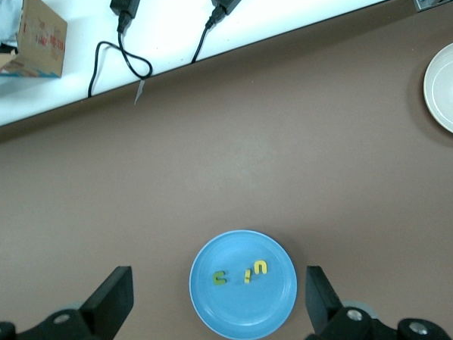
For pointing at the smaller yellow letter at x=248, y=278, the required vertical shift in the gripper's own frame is down.
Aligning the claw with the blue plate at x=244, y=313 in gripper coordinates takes 2.0 centimeters right and 25.5 centimeters down.
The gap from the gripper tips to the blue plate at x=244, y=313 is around 44.2 centimeters.
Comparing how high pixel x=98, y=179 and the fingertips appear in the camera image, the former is higher.
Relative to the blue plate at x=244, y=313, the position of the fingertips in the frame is higher.
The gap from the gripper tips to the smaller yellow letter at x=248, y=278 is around 41.4 centimeters.
